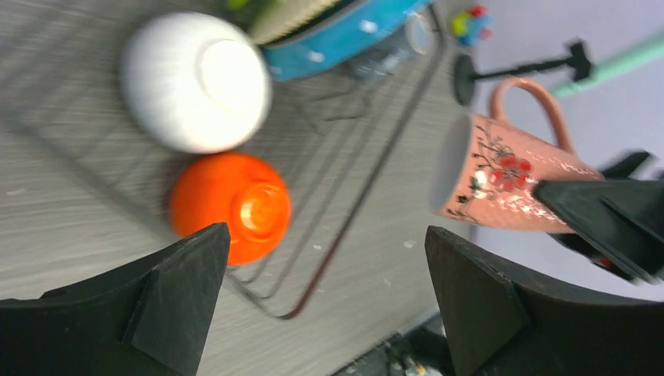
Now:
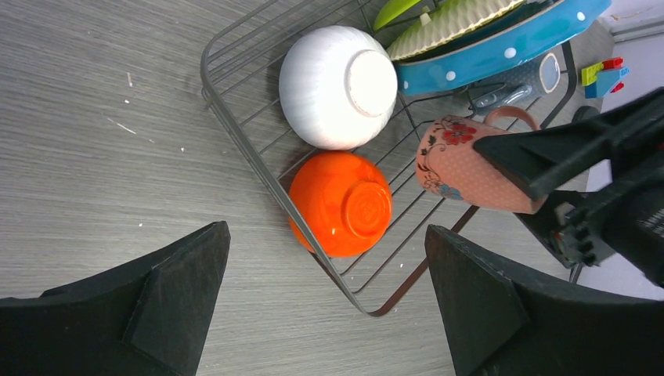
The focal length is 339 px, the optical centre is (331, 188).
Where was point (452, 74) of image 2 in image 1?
[320, 55]
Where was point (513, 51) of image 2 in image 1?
[373, 25]
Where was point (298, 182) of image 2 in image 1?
[180, 195]
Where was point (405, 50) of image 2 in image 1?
[265, 30]
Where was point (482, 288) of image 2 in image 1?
on the gripper
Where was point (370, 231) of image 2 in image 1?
[269, 233]
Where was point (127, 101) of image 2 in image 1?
out of view
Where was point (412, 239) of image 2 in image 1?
[322, 218]
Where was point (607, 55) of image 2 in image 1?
[470, 3]
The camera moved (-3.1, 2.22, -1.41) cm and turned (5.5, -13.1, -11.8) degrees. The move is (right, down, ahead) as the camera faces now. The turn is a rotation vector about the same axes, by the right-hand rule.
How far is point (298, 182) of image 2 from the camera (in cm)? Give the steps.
In image 1: (180, 195)
Lens distortion: small
Without the rotation = (180, 195) rotated by (-5.5, 13.1, 11.8) degrees = (263, 205)
Shift in x = 263 - 298 = -35 px
Pixels from centre = 263 - 331 = -68 px
Depth = (focal length * move right - pixels from centre * move ahead) / shift = (339 * (-3.1) - (-68) * (-1.41)) / (-35) = (-1050.9 - 95.88) / (-35) = -1146.78 / (-35) = 32.8 cm
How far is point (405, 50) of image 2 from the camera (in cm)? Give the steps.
In image 1: (265, 30)
Lens distortion: small
Without the rotation = (265, 30) rotated by (-5.5, 13.1, 11.8) degrees = (373, 67)
Shift in x = 373 - 405 = -32 px
Pixels from centre = 373 - 331 = 42 px
Depth = (focal length * move right - pixels from centre * move ahead) / shift = (339 * (-3.1) - 42 * (-1.41)) / (-32) = (-1050.9 - (-59.22)) / (-32) = -991.68 / (-32) = 31.0 cm
